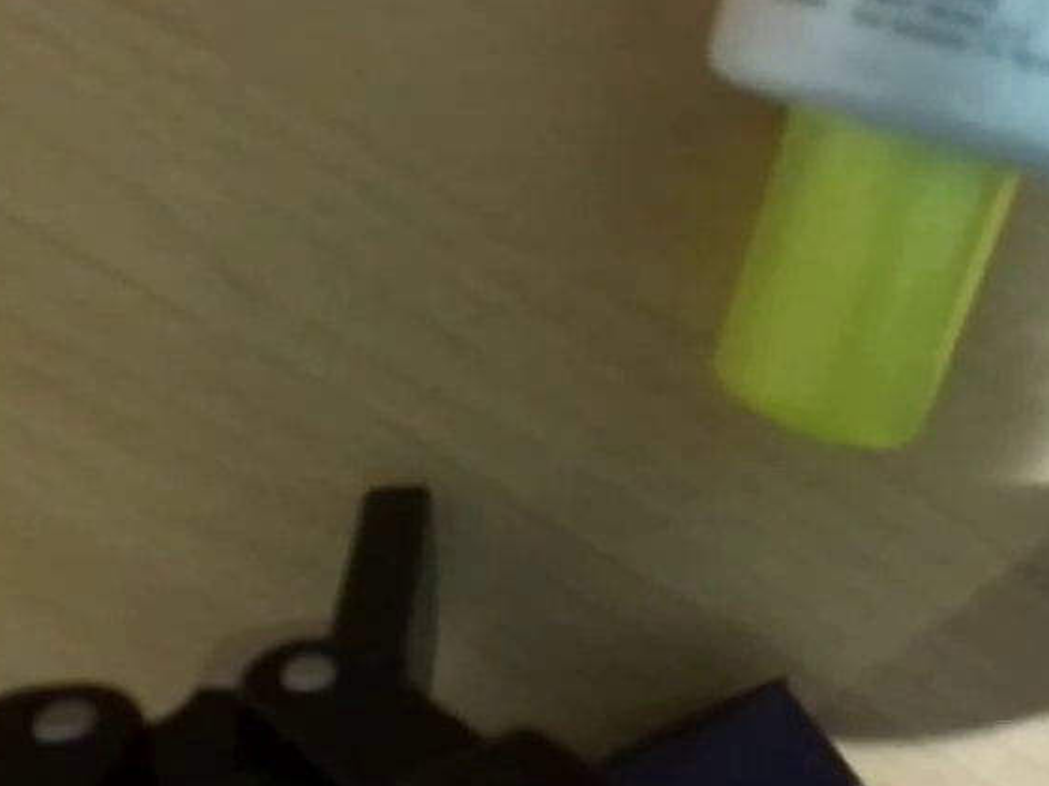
The yellow-green cap width? (in inches)
Answer:
approximately 0.8 inches
